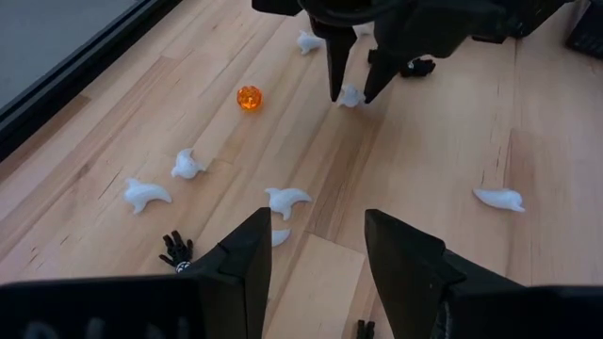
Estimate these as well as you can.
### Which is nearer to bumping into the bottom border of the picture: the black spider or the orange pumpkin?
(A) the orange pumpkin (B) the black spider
B

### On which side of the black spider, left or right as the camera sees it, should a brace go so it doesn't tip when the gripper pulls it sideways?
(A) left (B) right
B

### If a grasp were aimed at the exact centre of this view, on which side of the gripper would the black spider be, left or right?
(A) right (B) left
B

